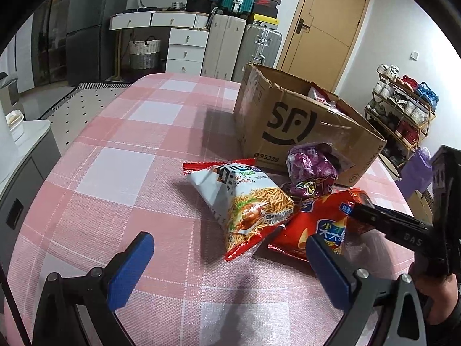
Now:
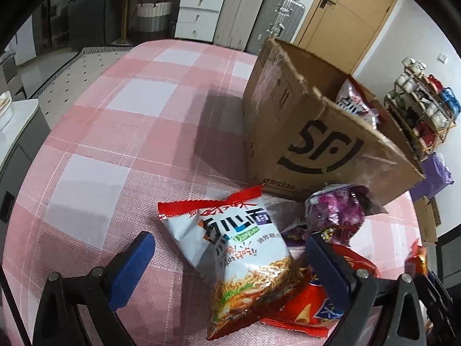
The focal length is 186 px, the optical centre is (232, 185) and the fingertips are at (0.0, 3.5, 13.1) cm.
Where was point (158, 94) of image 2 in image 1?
[168, 111]
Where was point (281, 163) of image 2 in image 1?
[264, 137]
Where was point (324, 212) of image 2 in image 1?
[301, 167]
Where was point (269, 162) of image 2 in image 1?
[256, 140]
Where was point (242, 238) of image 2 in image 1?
[244, 174]
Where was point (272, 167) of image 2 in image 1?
[259, 143]
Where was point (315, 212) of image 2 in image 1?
[295, 169]
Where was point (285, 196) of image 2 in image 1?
[274, 171]
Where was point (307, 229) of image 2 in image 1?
[292, 183]
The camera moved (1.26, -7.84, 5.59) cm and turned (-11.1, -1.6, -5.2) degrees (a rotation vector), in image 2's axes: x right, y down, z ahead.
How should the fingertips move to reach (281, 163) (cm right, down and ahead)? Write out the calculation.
In image 1: (264, 137)
Lens distortion: small
Corrected for the turn = (264, 137) rotated by (11.1, 1.6, 5.2) degrees = (278, 99)
Disparity in y = 99 − 163 = -64 px
Pixels from centre = 99 − 185 = -86 px
Depth = (focal length × move down − pixels from centre × move ahead) ÷ disparity = (186 × (-7.84) − (-86) × 5.59) ÷ (-64) = (-1458.24 − (-480.74)) ÷ (-64) = -977.5 ÷ (-64) = 15.3 cm
Right of the camera ≈ 4.2 cm
Down from the camera ≈ -1.8 cm
Offset = (right, down, depth) − fingertips = (4.2, -1.8, 15.3) − (0.0, 3.5, 13.1) = (4.2, -5.3, 2.2) cm
Between the fingers? no
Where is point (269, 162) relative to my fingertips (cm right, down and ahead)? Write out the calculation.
In image 1: (256, 140)
Lens distortion: small
Corrected for the turn = (256, 140) rotated by (11.1, 1.6, 5.2) degrees = (269, 102)
Disparity in y = 102 − 162 = -60 px
Pixels from centre = 102 − 185 = -83 px
Depth = (focal length × move down − pixels from centre × move ahead) ÷ disparity = (186 × (-7.84) − (-83) × 5.59) ÷ (-60) = (-1458.24 − (-463.97)) ÷ (-60) = -994.27 ÷ (-60) = 16.6 cm
Right of the camera = (x − centre x) × depth ÷ focal length = (269 − 232) × 16.6 ÷ 186 = 3.3 cm
Down from the camera = (y − centre y) × depth ÷ focal length = (162 − 185) × 16.6 ÷ 186 = -2.1 cm
Offset = (right, down, depth) − fingertips = (3.3, -2.1, 16.6) − (0.0, 3.5, 13.1) = (3.3, -5.6, 3.5) cm
Between the fingers? no
